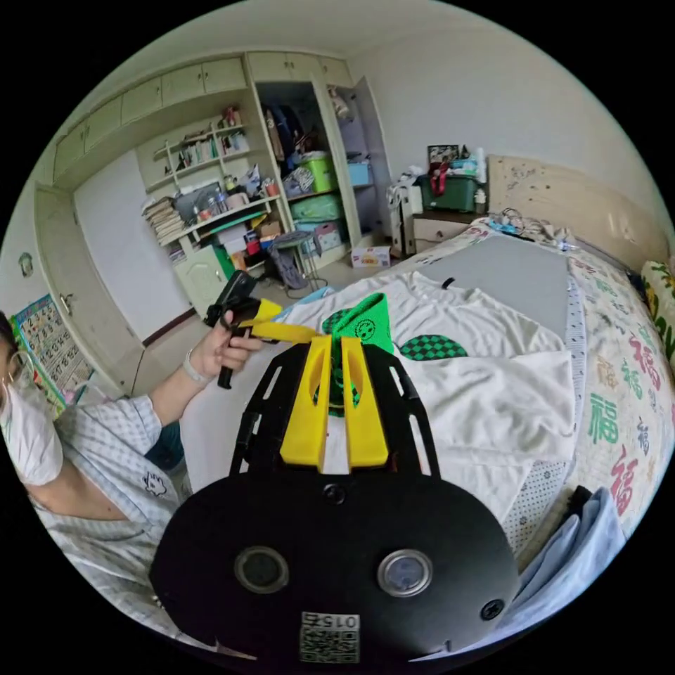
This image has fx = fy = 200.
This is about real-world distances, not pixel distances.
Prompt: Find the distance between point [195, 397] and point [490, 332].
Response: 73.5 cm

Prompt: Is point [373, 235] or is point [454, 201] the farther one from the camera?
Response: Point [373, 235]

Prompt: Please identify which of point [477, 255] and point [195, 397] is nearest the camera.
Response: Point [195, 397]

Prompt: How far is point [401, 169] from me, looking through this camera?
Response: 198.2 cm

